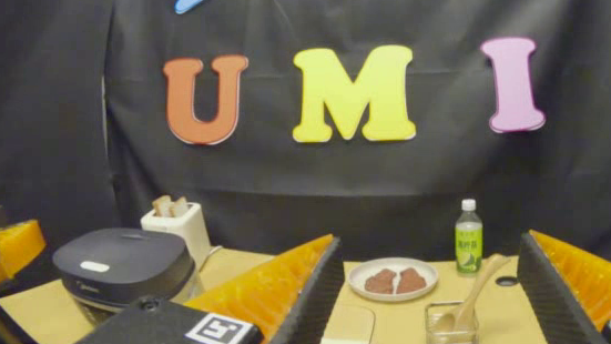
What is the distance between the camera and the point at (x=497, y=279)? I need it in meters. 0.728 m
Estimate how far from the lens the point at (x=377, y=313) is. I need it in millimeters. 666 mm
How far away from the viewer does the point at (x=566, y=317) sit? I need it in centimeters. 8.1 cm
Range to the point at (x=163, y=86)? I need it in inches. 46.8 in
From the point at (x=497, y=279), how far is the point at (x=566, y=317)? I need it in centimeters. 77.9 cm
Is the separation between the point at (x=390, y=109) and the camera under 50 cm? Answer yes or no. No
